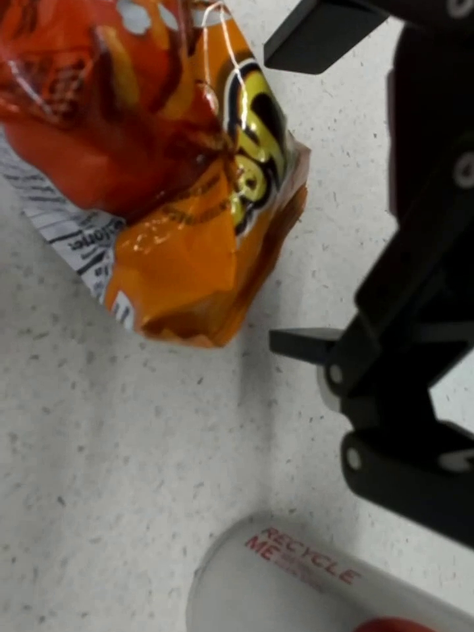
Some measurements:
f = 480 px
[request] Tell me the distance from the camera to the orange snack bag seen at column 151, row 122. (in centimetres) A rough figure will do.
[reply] ~10 centimetres
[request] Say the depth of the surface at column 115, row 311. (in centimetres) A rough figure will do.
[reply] ~12 centimetres
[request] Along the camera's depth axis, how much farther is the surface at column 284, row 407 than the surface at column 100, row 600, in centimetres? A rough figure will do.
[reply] ~4 centimetres
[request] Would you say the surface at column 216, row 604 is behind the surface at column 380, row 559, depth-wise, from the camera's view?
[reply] no
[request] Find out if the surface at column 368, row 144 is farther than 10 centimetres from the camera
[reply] yes
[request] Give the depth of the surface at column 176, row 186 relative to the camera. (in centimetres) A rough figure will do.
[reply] ~11 centimetres
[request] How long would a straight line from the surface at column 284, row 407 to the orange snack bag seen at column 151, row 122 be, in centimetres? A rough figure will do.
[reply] ~13 centimetres
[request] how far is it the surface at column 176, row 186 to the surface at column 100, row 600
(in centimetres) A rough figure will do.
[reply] ~13 centimetres
